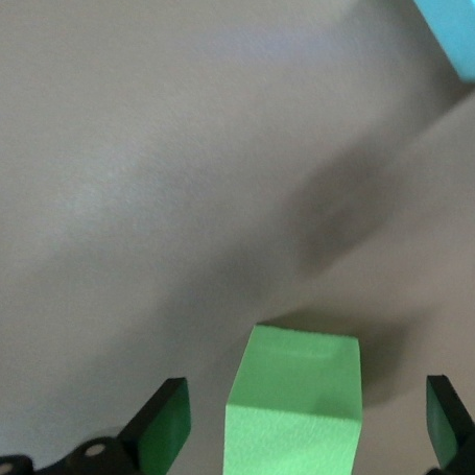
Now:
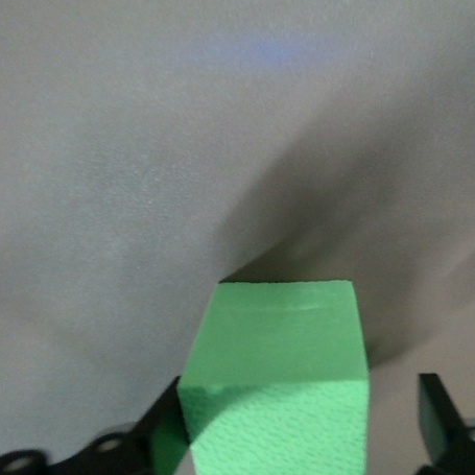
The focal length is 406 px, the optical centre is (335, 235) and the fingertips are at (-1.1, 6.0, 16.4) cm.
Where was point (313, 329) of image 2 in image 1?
[325, 375]
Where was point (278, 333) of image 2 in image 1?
[298, 374]
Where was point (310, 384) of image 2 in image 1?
[319, 417]
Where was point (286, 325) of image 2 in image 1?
[305, 368]
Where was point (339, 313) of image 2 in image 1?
[346, 365]
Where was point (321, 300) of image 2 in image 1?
[333, 351]
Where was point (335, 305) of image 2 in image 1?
[343, 358]
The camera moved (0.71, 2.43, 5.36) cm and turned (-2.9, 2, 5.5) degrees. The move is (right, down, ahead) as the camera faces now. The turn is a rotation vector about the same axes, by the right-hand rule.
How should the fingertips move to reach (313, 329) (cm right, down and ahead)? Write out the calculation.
Same point in image 1: (325, 375)
Lens distortion: too large to triangulate
Estimated depth ≈ 14.7 cm
Right of the camera = (x − centre x) × depth ÷ focal length = (313 − 335) × 14.7 ÷ 406 = -0.8 cm
Down from the camera = (y − centre y) × depth ÷ focal length = (329 − 235) × 14.7 ÷ 406 = 3.4 cm
Offset = (right, down, depth) − fingertips = (-0.8, 3.4, 14.7) − (-1.1, 6.0, 16.4) = (0.3, -2.6, -1.7) cm
Between the fingers? no
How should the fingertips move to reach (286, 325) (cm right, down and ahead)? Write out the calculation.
Same point in image 1: (305, 368)
Lens distortion: small
Corrected for the turn = (305, 368) rotated by (2.9, -2, -5.5) degrees = (303, 349)
Parallax in y = 349 − 325 = 24 px
Pixels from centre = 349 − 235 = 114 px
Depth = (focal length × move down − pixels from centre × move ahead) ÷ parallax = (406 × 2.43 − 114 × 5.36) ÷ 24 = (986.58 − 611.04) ÷ 24 = 375.54 ÷ 24 = 15.6 cm
Right of the camera = (x − centre x) × depth ÷ focal length = (286 − 335) × 15.6 ÷ 406 = -1.9 cm
Down from the camera = (y − centre y) × depth ÷ focal length = (325 − 235) × 15.6 ÷ 406 = 3.5 cm
Offset = (right, down, depth) − fingertips = (-1.9, 3.5, 15.6) − (-1.1, 6.0, 16.4) = (-0.8, -2.5, -0.8) cm
Between the fingers? no
